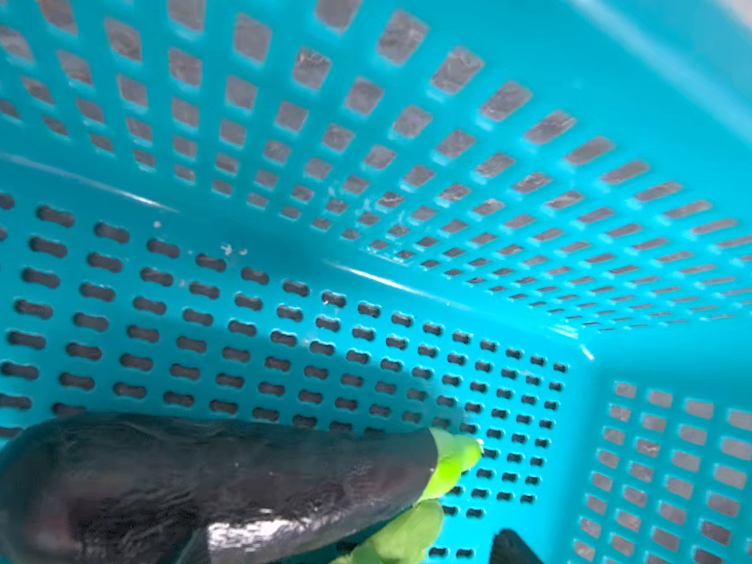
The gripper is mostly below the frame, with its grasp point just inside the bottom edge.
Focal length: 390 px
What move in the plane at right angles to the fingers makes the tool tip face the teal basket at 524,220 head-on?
right: 4.9 centimeters and up: 6.5 centimeters

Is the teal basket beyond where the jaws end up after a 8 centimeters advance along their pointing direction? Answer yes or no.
no

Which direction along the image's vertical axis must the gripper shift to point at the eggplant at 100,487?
up

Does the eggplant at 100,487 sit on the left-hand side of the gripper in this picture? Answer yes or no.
yes

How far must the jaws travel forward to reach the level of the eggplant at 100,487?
0.9 centimeters

